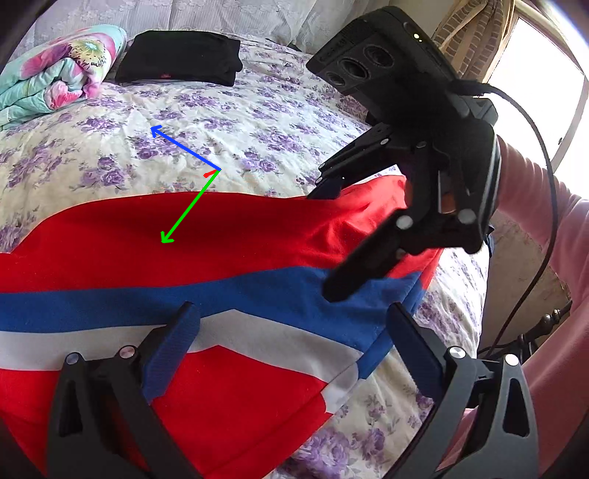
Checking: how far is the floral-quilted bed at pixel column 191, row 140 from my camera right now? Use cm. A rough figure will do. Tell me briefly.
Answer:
I'd say 21 cm.
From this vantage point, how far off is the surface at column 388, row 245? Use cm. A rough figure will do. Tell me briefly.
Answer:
8 cm or so.
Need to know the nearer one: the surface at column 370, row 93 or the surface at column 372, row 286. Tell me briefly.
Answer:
Going with the surface at column 370, row 93.
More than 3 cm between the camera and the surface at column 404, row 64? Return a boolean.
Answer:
true
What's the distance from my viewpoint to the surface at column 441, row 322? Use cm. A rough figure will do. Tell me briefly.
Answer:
Close to 18 cm.
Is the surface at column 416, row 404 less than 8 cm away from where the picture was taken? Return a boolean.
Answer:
false
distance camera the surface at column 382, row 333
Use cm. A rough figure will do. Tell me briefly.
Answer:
That's 13 cm.
